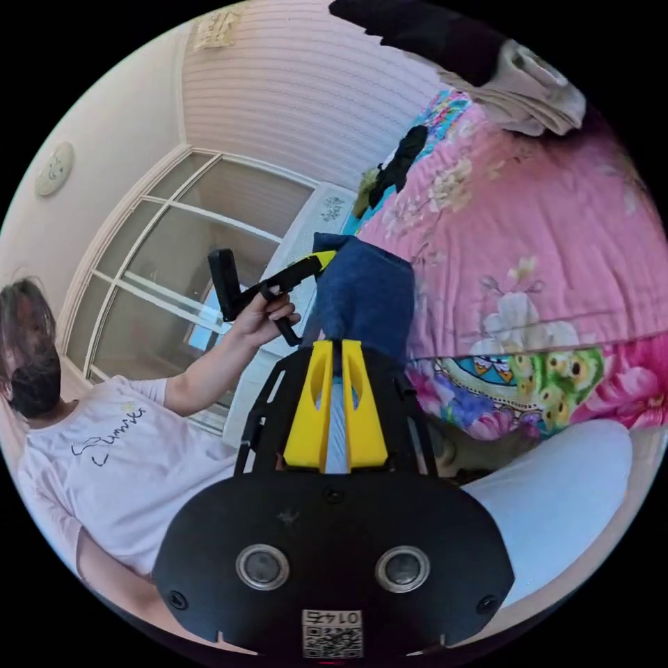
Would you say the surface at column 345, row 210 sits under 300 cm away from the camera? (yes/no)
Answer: Yes.
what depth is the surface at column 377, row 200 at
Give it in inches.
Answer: Around 50.7 in.
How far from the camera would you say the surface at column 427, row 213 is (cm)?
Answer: The surface at column 427, row 213 sits about 49.1 cm away.
